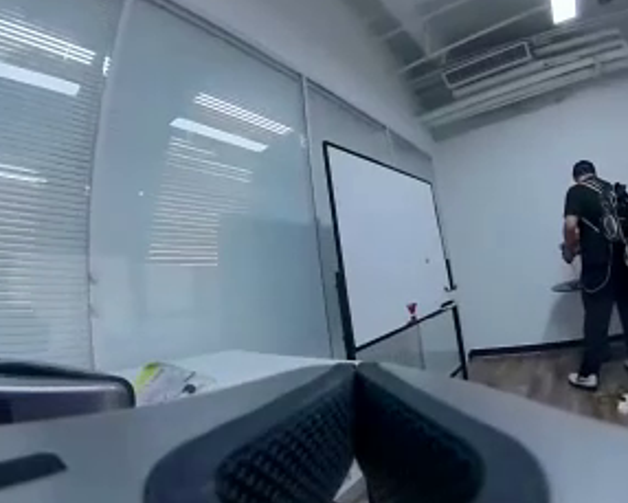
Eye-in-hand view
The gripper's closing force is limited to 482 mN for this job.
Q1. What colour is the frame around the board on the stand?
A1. Black.

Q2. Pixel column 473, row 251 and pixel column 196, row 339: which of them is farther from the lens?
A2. Pixel column 473, row 251.

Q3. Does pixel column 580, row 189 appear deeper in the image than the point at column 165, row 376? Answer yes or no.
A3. Yes.

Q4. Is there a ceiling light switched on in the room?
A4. Yes, there is.

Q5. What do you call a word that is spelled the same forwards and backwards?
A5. It is called a palindrome.

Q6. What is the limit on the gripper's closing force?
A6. The closing force is limited to 482 mN.

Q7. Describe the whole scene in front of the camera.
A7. The camera looks over dark, textured gripper fingers towards a room with glass panels along the left and a framed board on a stand. A person carrying a backpack with cables stands on the right, turned mostly away. A light-coloured surface with a crumpled-looking printed item on it is at the lower left.

